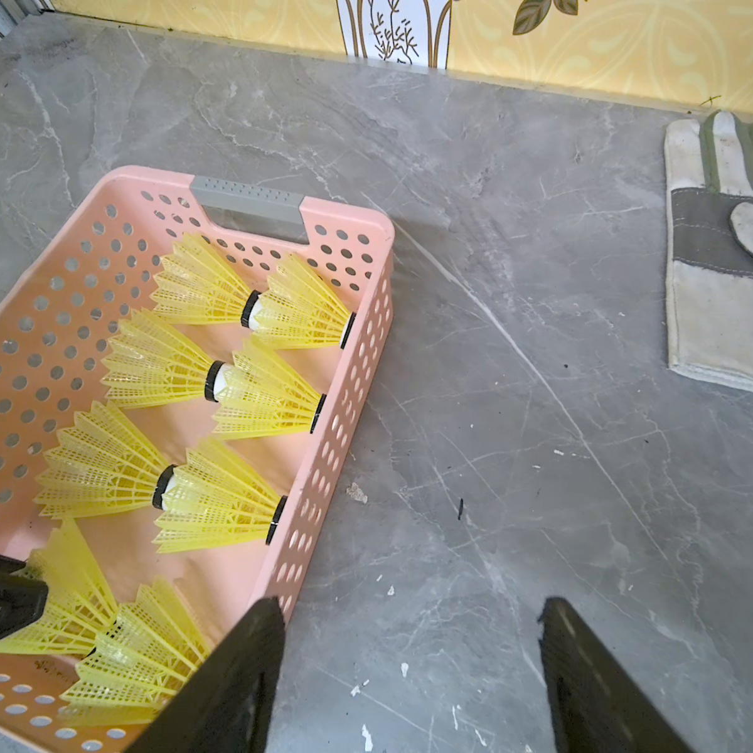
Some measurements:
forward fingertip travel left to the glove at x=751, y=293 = 24.7 centimetres
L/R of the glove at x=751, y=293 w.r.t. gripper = right
